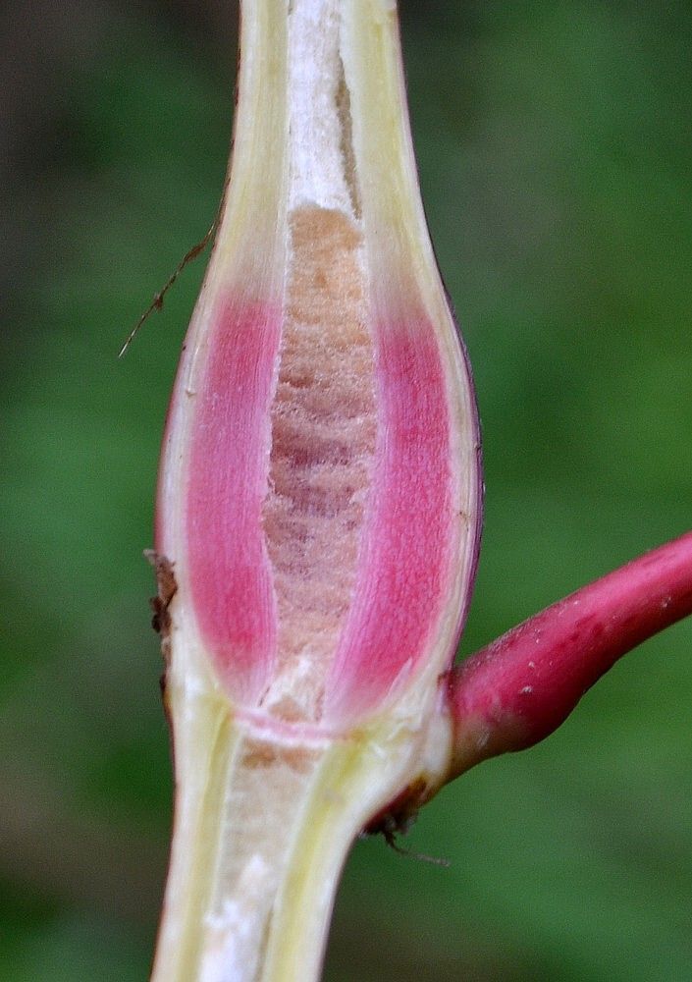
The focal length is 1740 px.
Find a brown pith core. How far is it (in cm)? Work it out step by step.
Pixel: (318, 451)
Edges: (302, 718), (330, 211)
Span in pixels = sqrt((330 - 302)^2 + (718 - 211)^2) = 508 px
True span ≈ 2.5 cm
Depth = focal length * true span / span in pixels = 1740 * 2.5 / 508 = 8.6 cm
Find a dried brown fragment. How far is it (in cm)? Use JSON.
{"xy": [162, 597], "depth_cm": 8.0}
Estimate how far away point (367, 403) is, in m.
0.085
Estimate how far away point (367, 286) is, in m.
0.085
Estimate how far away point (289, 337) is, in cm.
8.6
